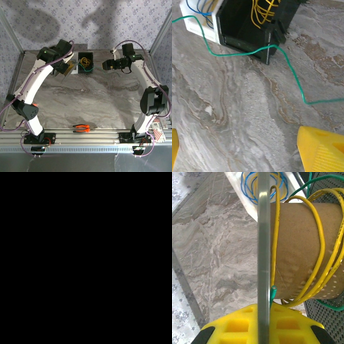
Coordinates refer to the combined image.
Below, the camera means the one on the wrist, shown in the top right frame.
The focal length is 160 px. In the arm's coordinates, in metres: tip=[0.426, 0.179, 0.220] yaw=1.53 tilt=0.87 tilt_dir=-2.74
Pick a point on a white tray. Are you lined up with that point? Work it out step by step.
White tray: pixel (205, 29)
Spot straight below the gripper: (291, 129)
Offset right in the picture ≈ -0.150 m
Offset up in the picture ≈ 0.213 m
Picture right, in the arm's axes = (cos(yaw), sin(yaw)) = (cos(1.53), sin(1.53)) = (0.041, 0.999)
Picture up, in the arm's axes = (-sin(yaw), cos(yaw)) = (-0.999, 0.041)
Move = offset right × picture right + offset up × picture up = -0.150 × (0.041, 0.999) + 0.213 × (-0.999, 0.041) = (-0.219, -0.141) m
Target = tip + move = (0.426, 0.179) + (-0.219, -0.141) = (0.207, 0.038) m
Length of the move = √((-0.219)² + (-0.141)²) = 0.260 m
Lined up (within 0.02 m)? 0.260 ≥ 0.02, so no
